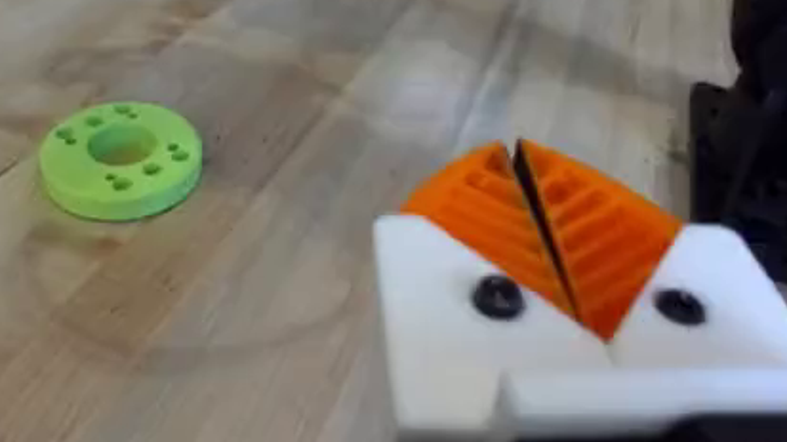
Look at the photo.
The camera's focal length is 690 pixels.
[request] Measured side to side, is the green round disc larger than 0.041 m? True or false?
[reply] true
